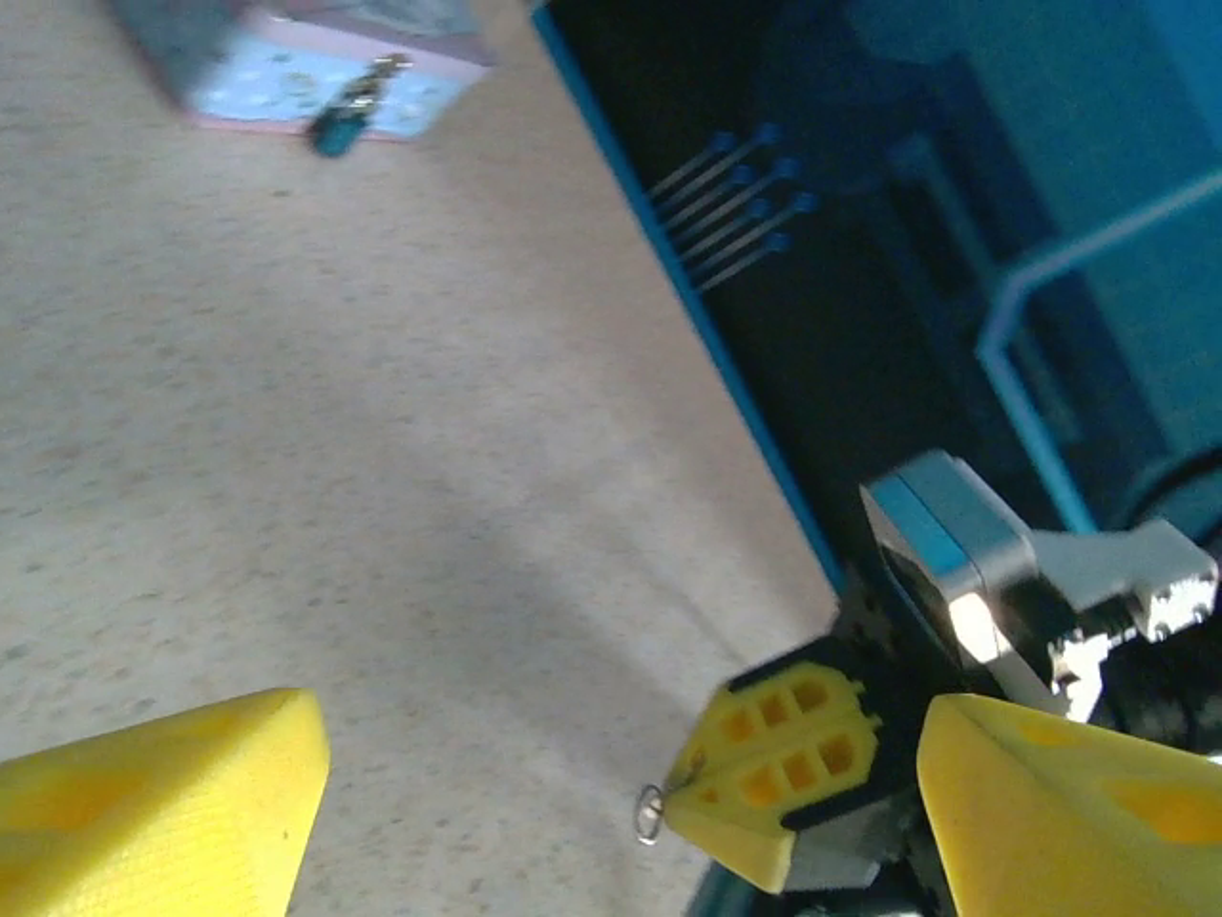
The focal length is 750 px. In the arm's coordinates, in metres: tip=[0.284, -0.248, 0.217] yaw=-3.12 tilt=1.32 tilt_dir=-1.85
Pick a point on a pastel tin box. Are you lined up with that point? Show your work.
Pastel tin box: pixel (260, 65)
Where the gripper would land if lowered vertically: (41, 913)
Gap right in the image ≈ -0.076 m (measured in the arm's xy plane; from this camera angle, the point appears right of the landing spot)
Gap up in the image ≈ 0.307 m
Image right, in the arm's axes = (cos(yaw), sin(yaw)) = (cos(-3.12), sin(-3.12)) = (-1.000, -0.022)
Image up, in the arm's axes = (-sin(yaw), cos(yaw)) = (0.022, -1.000)
Move = gap right × image right + gap up × image up = -0.076 × (-1.000, -0.022) + 0.307 × (0.022, -1.000) = (0.083, -0.305) m
Goal = tip + move = (0.284, -0.248) + (0.083, -0.305) = (0.367, -0.553) m
Distance to move = √(0.083² + (-0.305)²) = 0.316 m
Lined up (within 0.02 m)? 0.316 ≥ 0.02, so no
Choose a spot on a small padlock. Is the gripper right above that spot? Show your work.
Small padlock: pixel (337, 128)
Where the gripper would land if lowered vertically: (41, 913)
Gap right in the image ≈ -0.033 m (measured in the arm's xy plane; from this camera angle, the point appears right of the landing spot)
Gap up in the image ≈ 0.348 m
Image right, in the arm's axes = (cos(yaw), sin(yaw)) = (cos(-3.12), sin(-3.12)) = (-1.000, -0.022)
Image up, in the arm's axes = (-sin(yaw), cos(yaw)) = (0.022, -1.000)
Move = gap right × image right + gap up × image up = -0.033 × (-1.000, -0.022) + 0.348 × (0.022, -1.000) = (0.041, -0.347) m
Goal = tip + move = (0.284, -0.248) + (0.041, -0.347) = (0.325, -0.595) m
Distance to move = √(0.041² + (-0.347)²) = 0.349 m
Lined up (within 0.02 m)? 0.349 ≥ 0.02, so no
